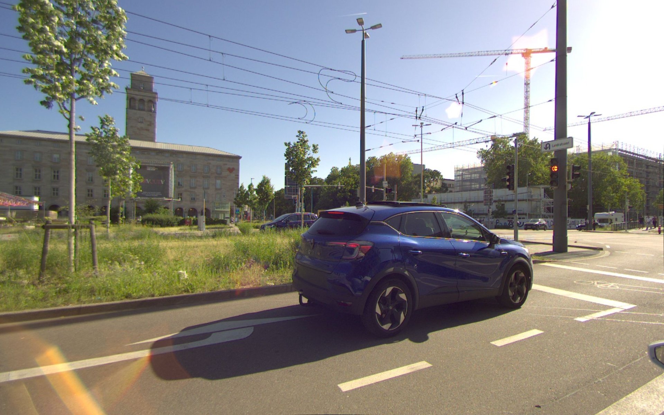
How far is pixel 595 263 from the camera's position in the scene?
10062mm

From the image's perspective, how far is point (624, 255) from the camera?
38.6 ft

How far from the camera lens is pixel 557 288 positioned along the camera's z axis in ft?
21.9

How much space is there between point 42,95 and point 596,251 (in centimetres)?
1678

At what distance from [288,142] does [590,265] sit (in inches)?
633

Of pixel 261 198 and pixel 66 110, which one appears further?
pixel 261 198

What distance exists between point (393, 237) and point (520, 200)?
7894 centimetres

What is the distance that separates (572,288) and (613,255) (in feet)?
22.6

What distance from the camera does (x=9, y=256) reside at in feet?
23.0

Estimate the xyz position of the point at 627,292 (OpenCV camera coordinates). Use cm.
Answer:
(566, 153, 657)

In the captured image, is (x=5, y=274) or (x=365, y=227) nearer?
(x=365, y=227)

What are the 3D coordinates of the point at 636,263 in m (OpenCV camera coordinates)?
(9.08, 1.53, 10.24)

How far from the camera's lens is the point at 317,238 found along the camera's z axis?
431 cm

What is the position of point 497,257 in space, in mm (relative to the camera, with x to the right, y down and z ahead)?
(2486, 690, 5208)

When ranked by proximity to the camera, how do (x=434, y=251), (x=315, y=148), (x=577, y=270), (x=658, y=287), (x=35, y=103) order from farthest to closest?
1. (x=315, y=148)
2. (x=577, y=270)
3. (x=658, y=287)
4. (x=35, y=103)
5. (x=434, y=251)

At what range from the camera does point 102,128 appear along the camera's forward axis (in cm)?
1572

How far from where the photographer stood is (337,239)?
409 centimetres

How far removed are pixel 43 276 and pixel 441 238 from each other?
670 cm

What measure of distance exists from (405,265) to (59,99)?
646 cm

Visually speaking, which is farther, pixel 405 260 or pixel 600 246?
pixel 600 246

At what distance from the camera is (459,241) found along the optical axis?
4.92m

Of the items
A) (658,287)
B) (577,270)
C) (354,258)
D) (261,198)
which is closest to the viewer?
(354,258)

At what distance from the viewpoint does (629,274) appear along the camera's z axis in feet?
27.4
